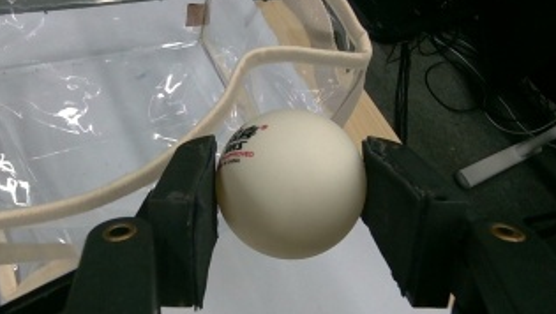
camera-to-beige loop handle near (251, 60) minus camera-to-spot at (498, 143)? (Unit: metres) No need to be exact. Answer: -1.35m
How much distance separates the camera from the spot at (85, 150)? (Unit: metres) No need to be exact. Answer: 0.33m
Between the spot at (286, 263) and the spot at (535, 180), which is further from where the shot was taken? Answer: The spot at (535, 180)
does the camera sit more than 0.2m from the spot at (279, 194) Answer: No
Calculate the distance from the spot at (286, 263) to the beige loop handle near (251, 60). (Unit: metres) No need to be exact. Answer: 0.22m
